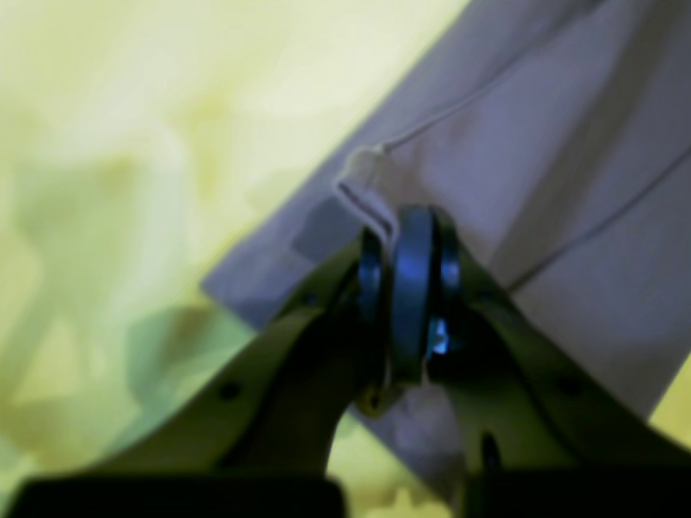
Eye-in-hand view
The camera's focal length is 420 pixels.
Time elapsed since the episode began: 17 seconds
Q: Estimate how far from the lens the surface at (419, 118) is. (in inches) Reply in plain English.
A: The z-distance from the camera to the surface at (419, 118) is 6.6in.
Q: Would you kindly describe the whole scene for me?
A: A dark gripper reaches in from the bottom of the view and meets a piece of greyish-purple fabric with creases in it. The fabric lies on a pale yellowish surface with soft greenish shadows on the left.
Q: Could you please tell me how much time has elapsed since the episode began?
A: 17 seconds have elapsed since the episode began.
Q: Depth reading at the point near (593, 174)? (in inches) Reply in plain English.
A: The range from the camera to the point near (593, 174) is 7.1in.
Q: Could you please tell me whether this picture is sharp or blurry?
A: The picture is quite blurry overall.
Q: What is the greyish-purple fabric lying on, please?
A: A pale yellowish surface
